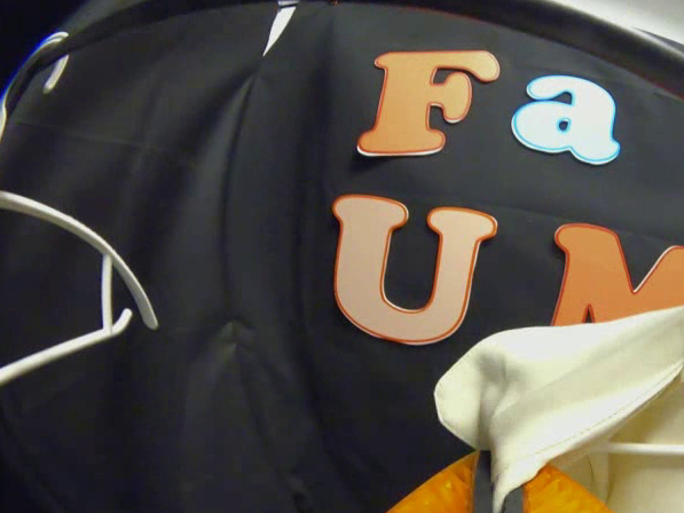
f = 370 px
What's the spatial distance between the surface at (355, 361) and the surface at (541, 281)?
Around 42.4 cm.
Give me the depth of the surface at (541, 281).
58.4 cm, roughly.
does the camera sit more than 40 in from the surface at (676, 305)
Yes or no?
No
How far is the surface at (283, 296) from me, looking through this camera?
The depth is 83.3 cm.
